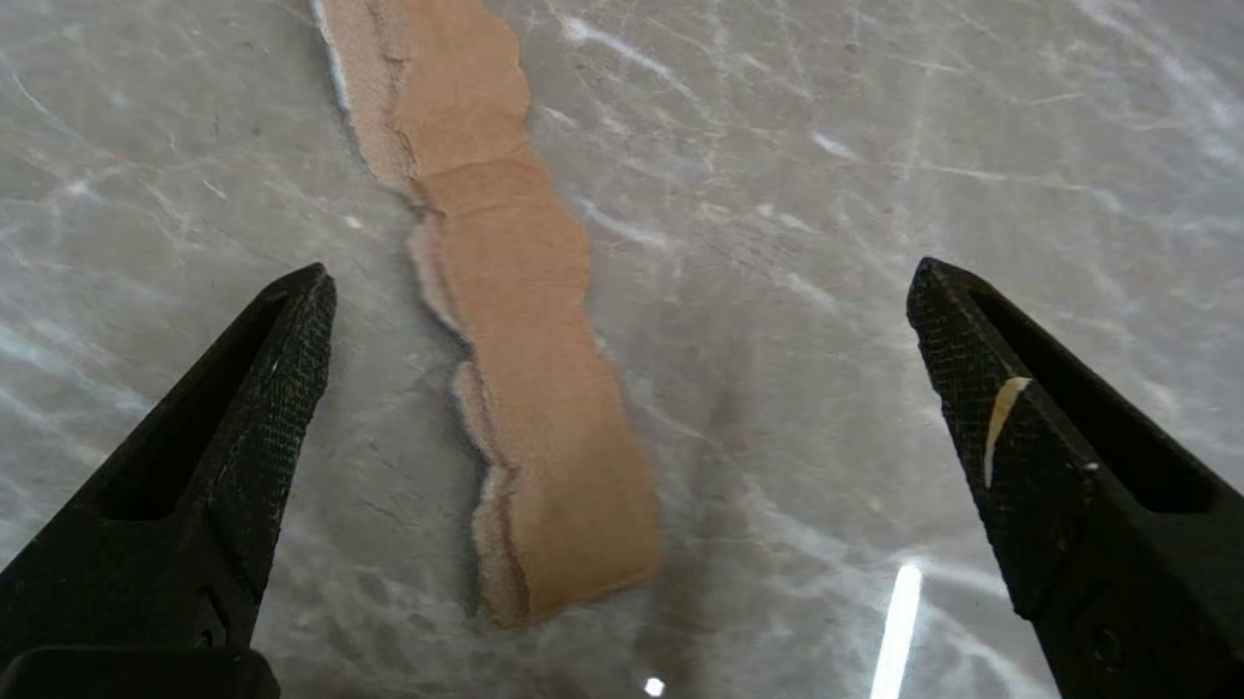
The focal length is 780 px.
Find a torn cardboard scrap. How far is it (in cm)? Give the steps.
Location: (496, 280)
Edge pixels: (421, 290), (588, 242)
Apparent span = sqrt((588 - 421)^2 + (290 - 242)^2) = 174 px
Physical span: about 3.1 cm
Distance from the camera = focal length * physical span / apparent span = 780 * 3.1 / 174 = 13.9 cm
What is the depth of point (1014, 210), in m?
0.177
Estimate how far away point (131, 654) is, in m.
0.058
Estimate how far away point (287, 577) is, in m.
0.108
